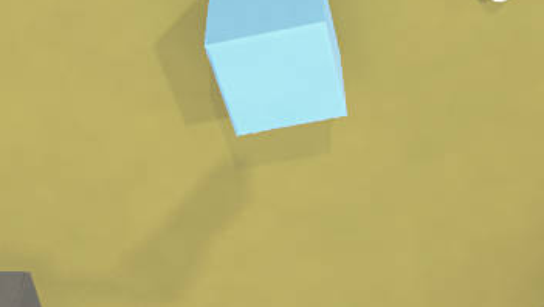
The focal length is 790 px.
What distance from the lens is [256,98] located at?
0.238 metres

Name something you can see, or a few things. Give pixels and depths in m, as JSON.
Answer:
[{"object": "block", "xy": [275, 50], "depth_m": 0.226}]

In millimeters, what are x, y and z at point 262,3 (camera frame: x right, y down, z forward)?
(-3, -45, 235)

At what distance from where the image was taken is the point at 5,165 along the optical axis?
0.999ft

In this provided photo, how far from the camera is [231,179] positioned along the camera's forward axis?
0.310m

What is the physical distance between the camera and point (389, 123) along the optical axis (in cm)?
29.1

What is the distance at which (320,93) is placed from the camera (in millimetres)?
237

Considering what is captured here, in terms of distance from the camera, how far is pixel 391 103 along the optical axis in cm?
28.5

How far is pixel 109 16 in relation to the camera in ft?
0.852

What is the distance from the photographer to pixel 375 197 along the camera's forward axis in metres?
0.317
